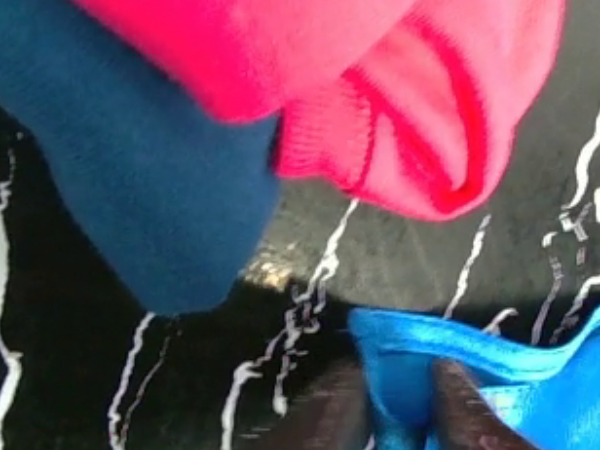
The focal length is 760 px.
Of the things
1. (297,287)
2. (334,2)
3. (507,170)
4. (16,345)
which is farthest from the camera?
(507,170)

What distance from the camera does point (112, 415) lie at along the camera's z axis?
12.6 centimetres

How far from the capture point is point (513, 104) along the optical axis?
0.135 m

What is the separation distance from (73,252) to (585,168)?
12.1cm

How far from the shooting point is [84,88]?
3.42 inches

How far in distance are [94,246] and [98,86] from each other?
38 mm

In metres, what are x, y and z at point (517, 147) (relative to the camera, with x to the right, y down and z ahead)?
(0.048, -0.017, 0.164)

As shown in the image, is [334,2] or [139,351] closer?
[334,2]

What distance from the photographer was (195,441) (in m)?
0.135

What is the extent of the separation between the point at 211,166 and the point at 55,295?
35 mm

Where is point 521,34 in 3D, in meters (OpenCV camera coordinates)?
(0.039, -0.034, 0.133)

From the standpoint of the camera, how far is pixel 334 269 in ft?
0.472

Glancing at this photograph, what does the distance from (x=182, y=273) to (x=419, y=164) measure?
50 mm

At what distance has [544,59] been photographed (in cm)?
14.0

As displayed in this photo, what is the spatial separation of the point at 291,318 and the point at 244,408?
0.72 inches

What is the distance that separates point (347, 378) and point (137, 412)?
0.035m

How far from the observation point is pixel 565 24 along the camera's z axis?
0.165 m

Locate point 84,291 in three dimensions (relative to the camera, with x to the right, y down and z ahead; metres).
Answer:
(-0.032, 0.010, 0.120)

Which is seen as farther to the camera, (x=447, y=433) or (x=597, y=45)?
(x=597, y=45)

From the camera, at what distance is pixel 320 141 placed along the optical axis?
4.53 inches

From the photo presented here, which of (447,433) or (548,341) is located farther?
(548,341)

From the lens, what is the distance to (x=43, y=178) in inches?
4.47

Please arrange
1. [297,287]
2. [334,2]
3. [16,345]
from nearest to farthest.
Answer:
[334,2] → [16,345] → [297,287]
